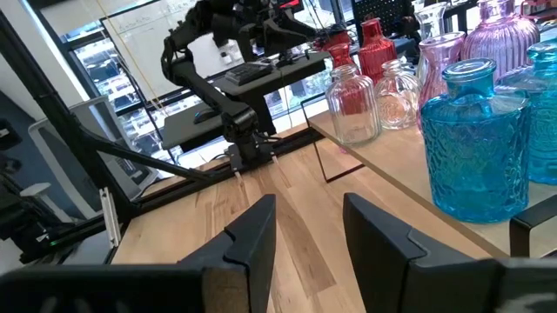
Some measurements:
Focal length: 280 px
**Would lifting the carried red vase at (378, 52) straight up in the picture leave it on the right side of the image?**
yes

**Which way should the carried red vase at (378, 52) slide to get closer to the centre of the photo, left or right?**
left

